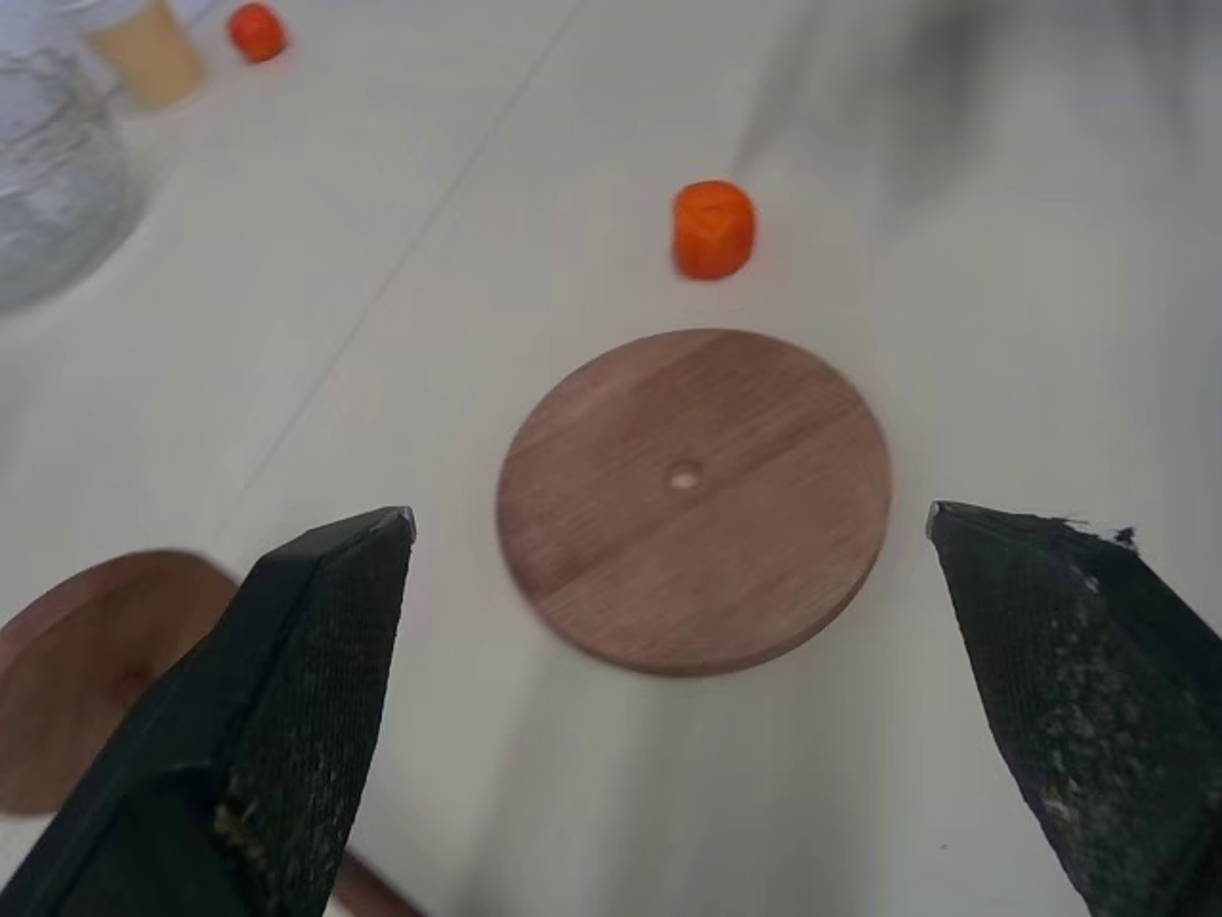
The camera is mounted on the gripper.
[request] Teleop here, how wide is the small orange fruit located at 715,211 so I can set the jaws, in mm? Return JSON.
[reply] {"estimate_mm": 35}
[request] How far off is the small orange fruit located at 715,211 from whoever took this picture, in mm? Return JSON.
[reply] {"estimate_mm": 328}
